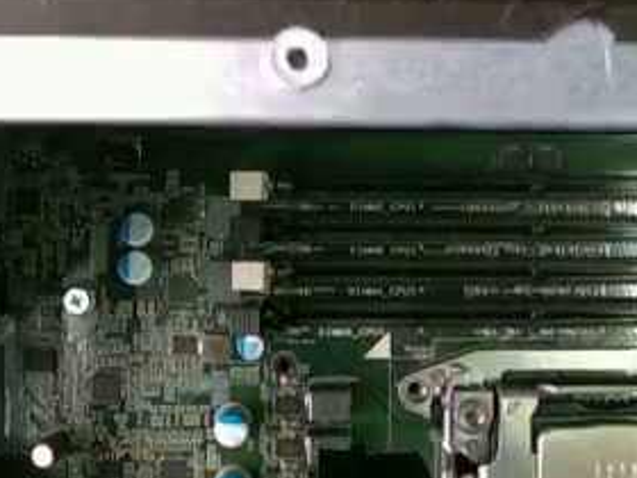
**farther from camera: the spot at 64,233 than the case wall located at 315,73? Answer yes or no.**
Yes

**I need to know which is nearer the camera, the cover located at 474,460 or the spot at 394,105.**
The spot at 394,105

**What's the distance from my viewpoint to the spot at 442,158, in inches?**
8.7 in

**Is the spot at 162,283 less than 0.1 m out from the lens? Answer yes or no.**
No

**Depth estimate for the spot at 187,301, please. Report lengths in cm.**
21.9 cm

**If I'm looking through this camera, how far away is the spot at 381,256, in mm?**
220 mm

